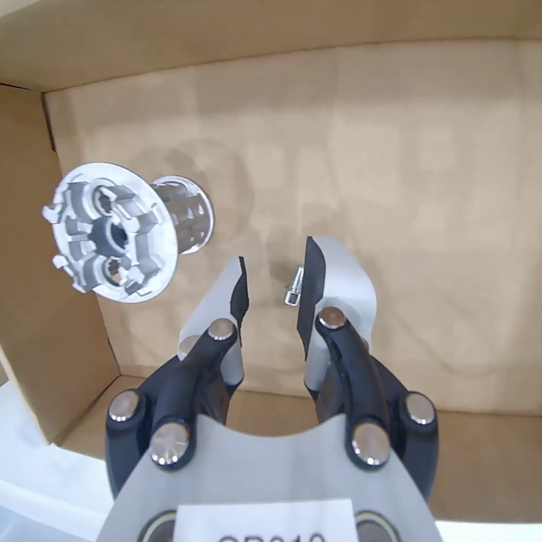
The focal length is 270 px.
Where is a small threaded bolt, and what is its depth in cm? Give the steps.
Location: (292, 296)
Edges: (290, 304), (300, 266)
Size in pixels = sqrt((300 - 290)^2 + (304 - 266)^2) = 39 px
Actual size: about 2.4 cm
Depth = focal length * actual size / size in pixels = 270 * 2.4 / 39 = 16.6 cm
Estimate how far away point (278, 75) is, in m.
0.129
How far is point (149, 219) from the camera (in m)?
0.104
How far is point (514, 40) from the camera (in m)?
0.105
